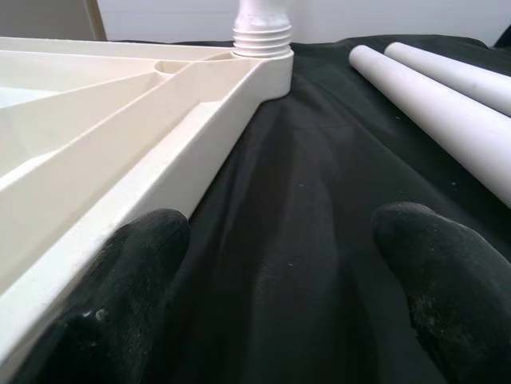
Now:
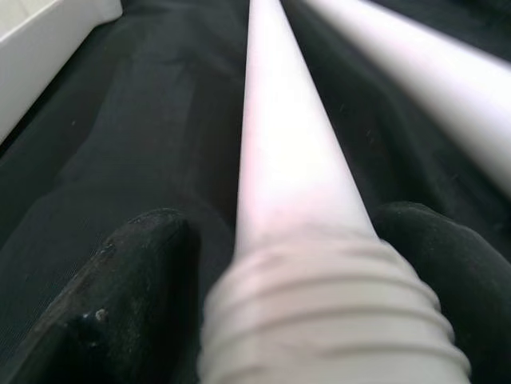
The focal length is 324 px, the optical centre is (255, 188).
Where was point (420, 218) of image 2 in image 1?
on the gripper
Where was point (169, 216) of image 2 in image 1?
on the gripper
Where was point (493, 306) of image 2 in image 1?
on the gripper
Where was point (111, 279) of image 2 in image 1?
on the gripper
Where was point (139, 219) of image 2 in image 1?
on the gripper
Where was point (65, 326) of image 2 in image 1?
on the gripper
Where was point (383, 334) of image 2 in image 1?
out of view
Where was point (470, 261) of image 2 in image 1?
on the gripper
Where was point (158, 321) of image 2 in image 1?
on the gripper
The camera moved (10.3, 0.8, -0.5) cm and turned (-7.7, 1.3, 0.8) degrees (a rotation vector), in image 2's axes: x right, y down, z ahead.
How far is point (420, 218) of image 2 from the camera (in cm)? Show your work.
Same point in image 1: it moves with the camera, so can't triangulate
Estimated depth ≈ 7.9 cm
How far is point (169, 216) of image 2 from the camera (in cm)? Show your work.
Same point in image 1: it moves with the camera, so can't triangulate
Estimated depth ≈ 8.7 cm
